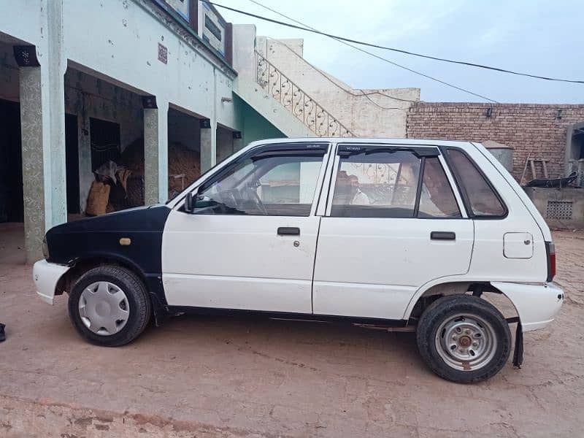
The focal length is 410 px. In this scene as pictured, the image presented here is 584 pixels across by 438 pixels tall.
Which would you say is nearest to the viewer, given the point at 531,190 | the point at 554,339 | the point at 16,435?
the point at 16,435

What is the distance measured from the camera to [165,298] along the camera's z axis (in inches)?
135

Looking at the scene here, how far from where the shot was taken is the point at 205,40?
11188 mm

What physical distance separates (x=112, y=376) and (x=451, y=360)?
101 inches

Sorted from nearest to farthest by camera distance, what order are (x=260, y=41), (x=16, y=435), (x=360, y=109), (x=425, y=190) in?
1. (x=16, y=435)
2. (x=425, y=190)
3. (x=360, y=109)
4. (x=260, y=41)

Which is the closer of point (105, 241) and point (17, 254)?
point (105, 241)

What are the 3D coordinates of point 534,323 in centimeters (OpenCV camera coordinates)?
(181, 78, 303)

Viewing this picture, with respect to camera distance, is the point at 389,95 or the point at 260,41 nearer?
the point at 389,95

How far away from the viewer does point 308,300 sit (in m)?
3.19

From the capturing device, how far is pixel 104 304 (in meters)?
3.47

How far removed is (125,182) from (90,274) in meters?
9.32

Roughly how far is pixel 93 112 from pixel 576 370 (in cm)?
1179

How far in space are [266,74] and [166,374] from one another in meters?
13.0

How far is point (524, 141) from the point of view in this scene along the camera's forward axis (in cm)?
1531

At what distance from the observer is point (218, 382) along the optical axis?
303 cm

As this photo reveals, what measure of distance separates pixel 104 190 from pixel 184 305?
8.92 metres

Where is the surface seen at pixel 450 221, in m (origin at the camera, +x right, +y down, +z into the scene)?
(1.19, 0.02, 3.05)

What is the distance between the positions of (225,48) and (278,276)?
479 inches

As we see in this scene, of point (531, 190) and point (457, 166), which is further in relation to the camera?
point (531, 190)

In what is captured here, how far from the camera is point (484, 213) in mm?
3072

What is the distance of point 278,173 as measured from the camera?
350 cm

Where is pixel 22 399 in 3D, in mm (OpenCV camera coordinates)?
(-1802, 1211, 2721)

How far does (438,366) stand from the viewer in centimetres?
309
